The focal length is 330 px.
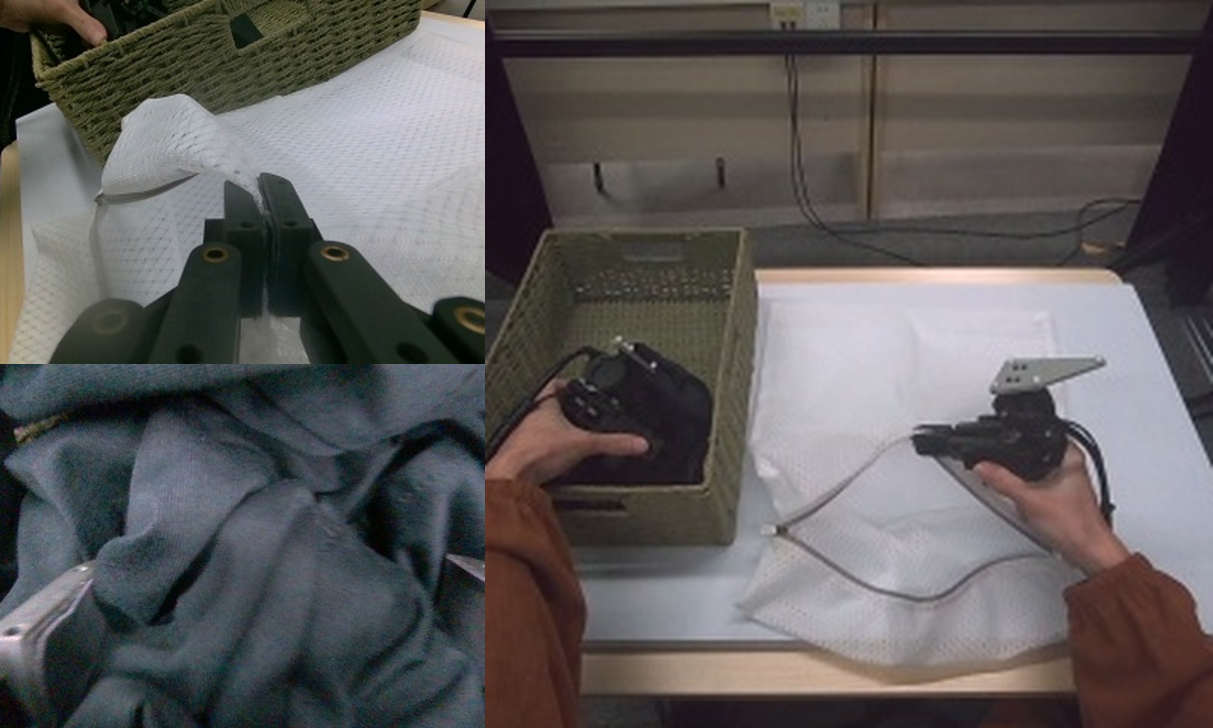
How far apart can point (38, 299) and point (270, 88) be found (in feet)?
0.862

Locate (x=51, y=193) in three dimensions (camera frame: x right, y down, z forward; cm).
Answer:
(-19.6, 1.2, 32.4)

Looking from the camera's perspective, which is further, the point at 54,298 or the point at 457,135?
the point at 457,135

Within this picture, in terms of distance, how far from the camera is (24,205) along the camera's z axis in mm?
322

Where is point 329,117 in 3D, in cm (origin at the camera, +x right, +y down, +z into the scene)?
(8.0, -6.0, 31.0)

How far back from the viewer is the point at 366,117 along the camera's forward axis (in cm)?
29.8

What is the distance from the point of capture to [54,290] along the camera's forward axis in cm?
22.7

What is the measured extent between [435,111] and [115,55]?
262mm

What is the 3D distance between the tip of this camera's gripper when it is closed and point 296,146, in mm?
187

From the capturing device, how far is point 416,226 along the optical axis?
21.4 centimetres

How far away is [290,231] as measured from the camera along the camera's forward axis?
82mm

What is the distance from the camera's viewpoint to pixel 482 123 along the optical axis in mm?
262

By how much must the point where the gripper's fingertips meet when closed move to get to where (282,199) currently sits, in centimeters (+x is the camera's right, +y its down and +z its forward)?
(0.9, -0.1, -1.6)

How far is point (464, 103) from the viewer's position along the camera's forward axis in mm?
282

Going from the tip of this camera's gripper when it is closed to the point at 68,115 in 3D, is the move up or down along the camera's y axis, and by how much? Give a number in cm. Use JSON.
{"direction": "up", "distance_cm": 5.7}

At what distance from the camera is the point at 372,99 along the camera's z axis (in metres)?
0.314

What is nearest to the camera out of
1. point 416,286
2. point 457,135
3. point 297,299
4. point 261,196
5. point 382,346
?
point 382,346

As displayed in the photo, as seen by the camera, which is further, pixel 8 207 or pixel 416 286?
pixel 8 207

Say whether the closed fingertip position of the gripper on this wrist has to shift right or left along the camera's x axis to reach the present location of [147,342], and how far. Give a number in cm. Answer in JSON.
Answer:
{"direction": "left", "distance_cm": 1.9}

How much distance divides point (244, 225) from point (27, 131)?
45.9cm

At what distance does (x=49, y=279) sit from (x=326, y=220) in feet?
0.674

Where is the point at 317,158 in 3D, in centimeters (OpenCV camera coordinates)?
(6.2, -1.9, 27.6)

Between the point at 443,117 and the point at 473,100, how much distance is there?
0.102 ft

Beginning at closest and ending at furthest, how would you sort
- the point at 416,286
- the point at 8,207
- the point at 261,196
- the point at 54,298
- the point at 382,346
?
the point at 382,346, the point at 261,196, the point at 416,286, the point at 54,298, the point at 8,207

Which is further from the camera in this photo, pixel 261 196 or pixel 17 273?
pixel 17 273

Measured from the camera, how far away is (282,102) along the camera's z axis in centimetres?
33.2

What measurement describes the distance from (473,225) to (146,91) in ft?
0.810
